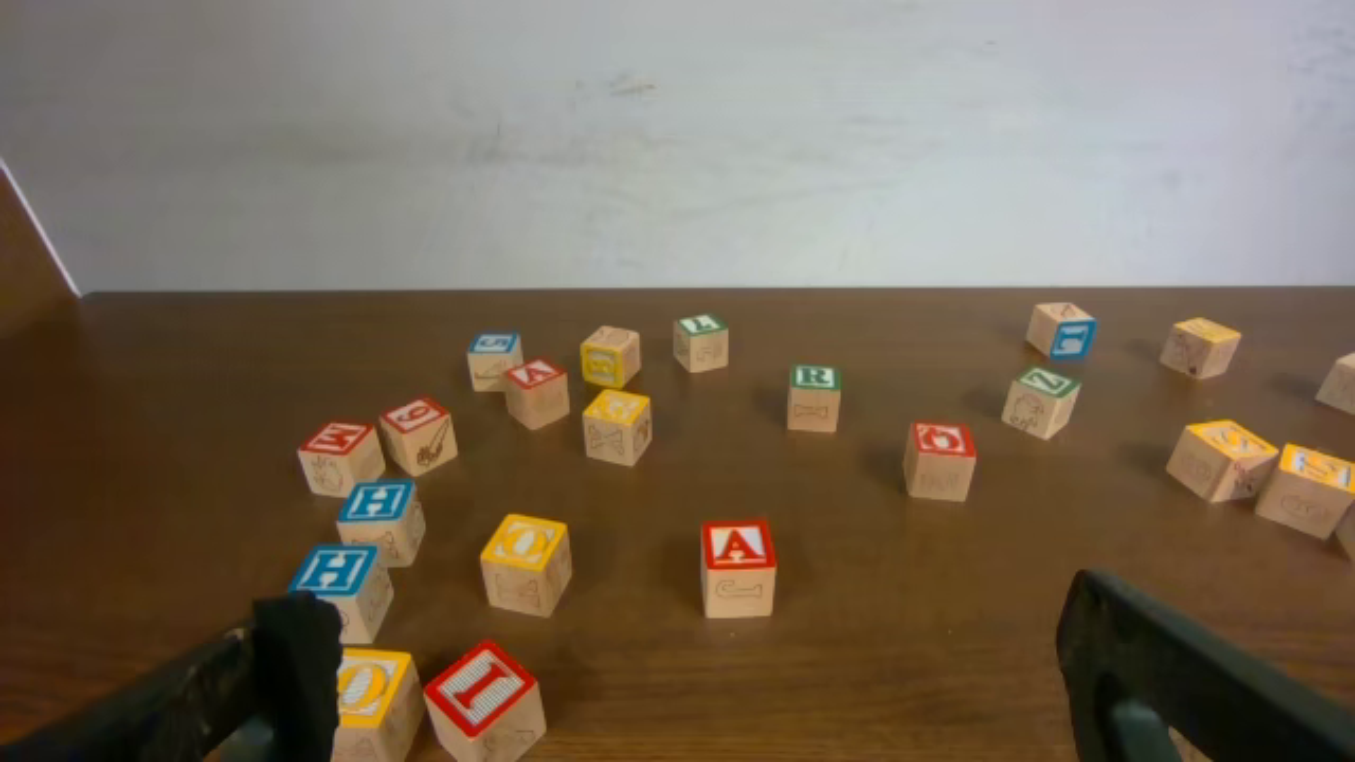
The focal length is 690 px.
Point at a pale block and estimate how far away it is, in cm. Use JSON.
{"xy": [1220, 464], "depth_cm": 36.1}
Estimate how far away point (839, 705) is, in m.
0.270
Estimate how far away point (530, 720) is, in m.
0.250
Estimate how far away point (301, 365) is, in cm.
51.5
